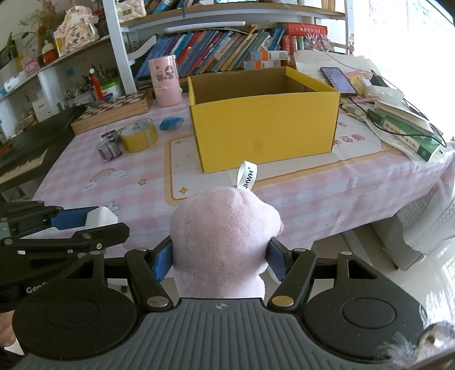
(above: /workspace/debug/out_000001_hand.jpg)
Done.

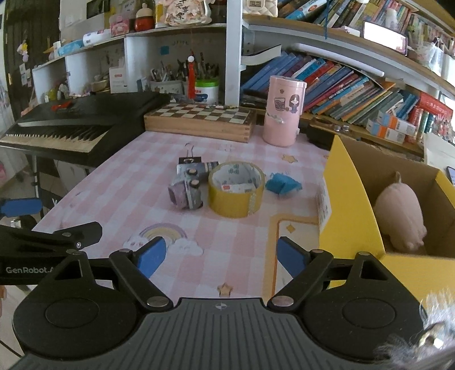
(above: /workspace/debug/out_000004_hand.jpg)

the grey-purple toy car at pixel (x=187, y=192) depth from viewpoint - 288 mm
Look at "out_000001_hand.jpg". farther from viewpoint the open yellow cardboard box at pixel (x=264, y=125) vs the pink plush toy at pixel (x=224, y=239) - the open yellow cardboard box
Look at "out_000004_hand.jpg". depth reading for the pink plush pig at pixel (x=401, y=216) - 219 mm
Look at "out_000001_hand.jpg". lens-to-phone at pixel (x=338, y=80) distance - 540 mm
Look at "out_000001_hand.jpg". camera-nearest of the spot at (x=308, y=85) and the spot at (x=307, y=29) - the spot at (x=308, y=85)
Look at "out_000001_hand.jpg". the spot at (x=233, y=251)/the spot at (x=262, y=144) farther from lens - the spot at (x=262, y=144)
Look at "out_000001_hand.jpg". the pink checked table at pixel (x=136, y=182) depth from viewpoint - 354 mm
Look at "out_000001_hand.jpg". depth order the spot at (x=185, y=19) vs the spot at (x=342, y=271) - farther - the spot at (x=185, y=19)
